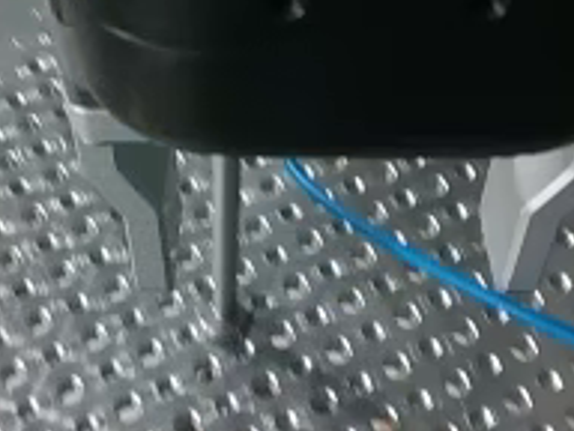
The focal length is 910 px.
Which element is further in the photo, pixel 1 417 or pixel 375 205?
pixel 375 205

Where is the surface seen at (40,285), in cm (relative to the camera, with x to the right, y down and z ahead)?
(-8.6, 2.5, 31.5)

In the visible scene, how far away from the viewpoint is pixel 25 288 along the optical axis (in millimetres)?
316

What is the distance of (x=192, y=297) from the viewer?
1.036 feet

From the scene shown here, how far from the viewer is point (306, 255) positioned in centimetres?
32.8

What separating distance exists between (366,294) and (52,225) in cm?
11.7

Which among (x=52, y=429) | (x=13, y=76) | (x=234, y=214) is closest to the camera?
(x=234, y=214)

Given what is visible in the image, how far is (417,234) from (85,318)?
123 mm

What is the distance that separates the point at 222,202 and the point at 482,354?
111 millimetres

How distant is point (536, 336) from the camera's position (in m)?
0.313

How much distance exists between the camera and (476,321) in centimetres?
31.5

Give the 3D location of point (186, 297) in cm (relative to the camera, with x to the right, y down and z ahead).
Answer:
(-3.5, 2.9, 31.6)

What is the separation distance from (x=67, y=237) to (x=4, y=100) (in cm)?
7.4

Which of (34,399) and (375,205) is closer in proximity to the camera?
(34,399)

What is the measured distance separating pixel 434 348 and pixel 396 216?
54 millimetres

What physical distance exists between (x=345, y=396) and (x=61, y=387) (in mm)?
93

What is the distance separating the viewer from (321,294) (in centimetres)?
31.9

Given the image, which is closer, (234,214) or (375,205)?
(234,214)

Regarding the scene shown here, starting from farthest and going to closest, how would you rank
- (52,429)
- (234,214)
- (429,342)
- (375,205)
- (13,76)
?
(13,76), (375,205), (429,342), (52,429), (234,214)

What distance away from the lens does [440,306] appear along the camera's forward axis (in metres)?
0.323

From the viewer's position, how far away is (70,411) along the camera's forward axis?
28.9 cm

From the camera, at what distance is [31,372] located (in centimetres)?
29.6

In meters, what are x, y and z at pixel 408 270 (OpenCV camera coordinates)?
(0.044, 0.020, 0.329)
